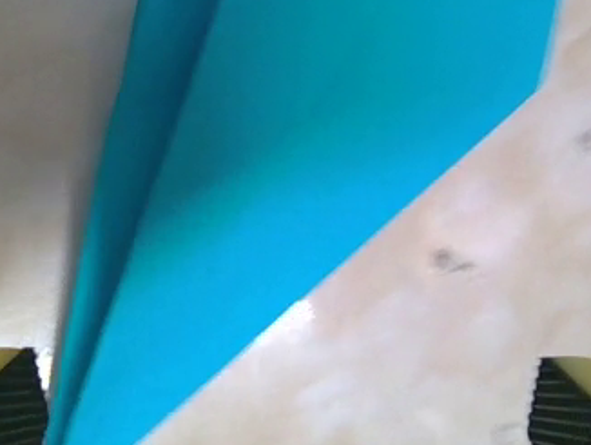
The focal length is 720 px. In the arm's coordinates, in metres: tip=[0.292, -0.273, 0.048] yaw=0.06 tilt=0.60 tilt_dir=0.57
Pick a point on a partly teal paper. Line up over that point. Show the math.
Partly teal paper: pixel (363, 26)
Going straight down, the gripper lands at: (168, 282)
Error right in the image: about 0.042 m
Error up in the image: about 0.046 m
Image right, in the arm's axes = (cos(yaw), sin(yaw)) = (cos(0.06), sin(0.06)) = (0.998, 0.060)
Image up, in the arm's axes = (-sin(yaw), cos(yaw)) = (-0.060, 0.998)
Move = error right * image right + error up * image up = 0.042 * (0.998, 0.060) + 0.046 * (-0.060, 0.998) = (0.039, 0.048) m
Target = tip + move = (0.292, -0.273) + (0.039, 0.048) = (0.331, -0.225) m
Length of the move = sqrt(0.039^2 + 0.048^2) = 0.062 m
Lined up to begin with (within 0.02 m)? 0.062 >= 0.02, so no
